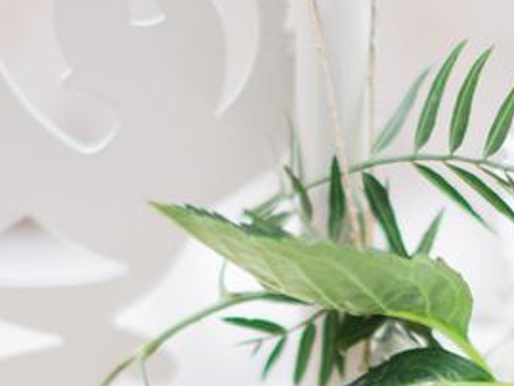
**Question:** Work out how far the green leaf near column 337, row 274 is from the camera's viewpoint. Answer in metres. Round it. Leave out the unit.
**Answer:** 0.66

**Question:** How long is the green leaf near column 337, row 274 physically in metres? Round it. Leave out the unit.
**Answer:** 0.08

